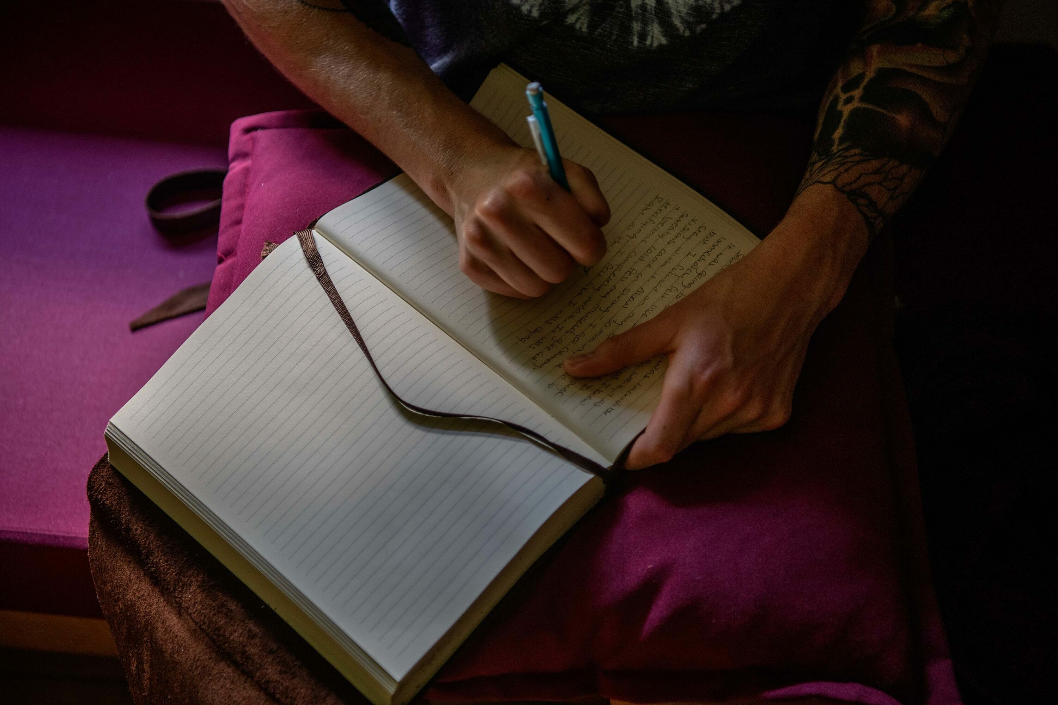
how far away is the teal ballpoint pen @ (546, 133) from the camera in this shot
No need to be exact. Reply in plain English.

The teal ballpoint pen @ (546, 133) sits about 46 cm away.

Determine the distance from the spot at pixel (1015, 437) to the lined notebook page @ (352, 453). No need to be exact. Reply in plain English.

They're about 48 cm apart.

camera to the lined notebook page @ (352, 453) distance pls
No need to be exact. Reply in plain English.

Depth: 47 cm.

